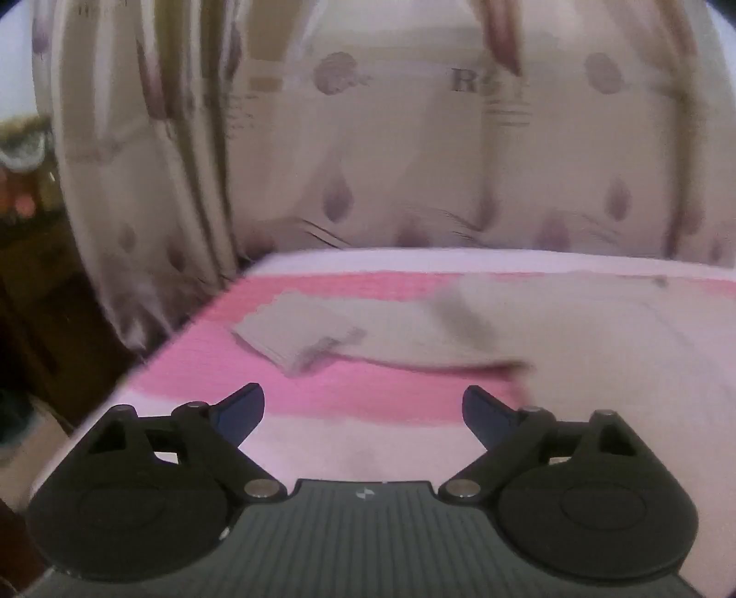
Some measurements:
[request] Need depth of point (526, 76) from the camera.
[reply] About 40.3 centimetres from the camera.
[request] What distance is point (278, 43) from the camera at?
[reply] Looks like 42.1 centimetres.
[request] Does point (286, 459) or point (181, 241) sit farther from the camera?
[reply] Point (181, 241), I'd say.
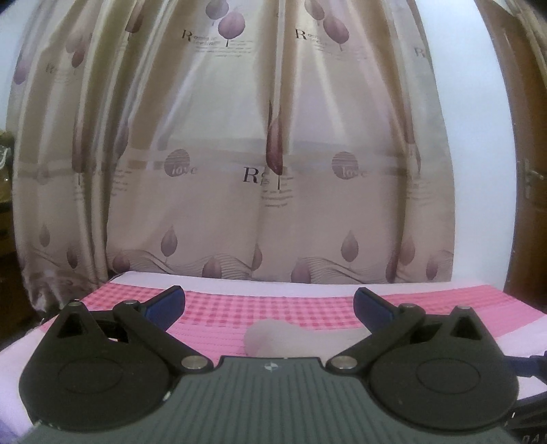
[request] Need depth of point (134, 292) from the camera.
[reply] About 54.2 centimetres from the camera.
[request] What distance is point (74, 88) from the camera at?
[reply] Looks like 54.2 centimetres.
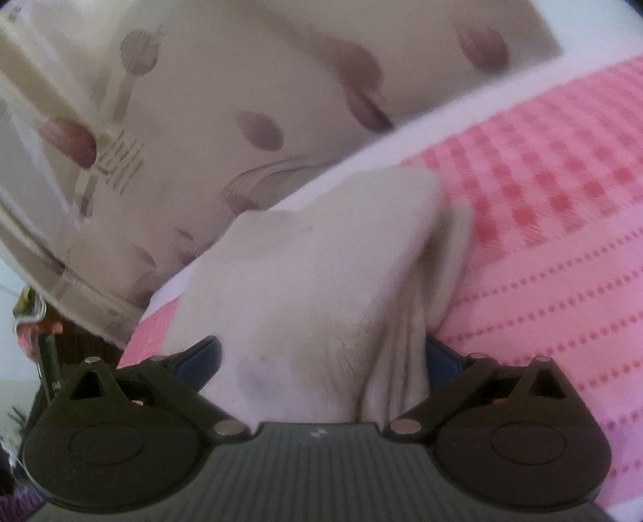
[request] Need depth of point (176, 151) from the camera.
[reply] About 43.0 centimetres from the camera.
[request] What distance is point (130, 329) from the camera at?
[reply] Looks like 105.9 centimetres.
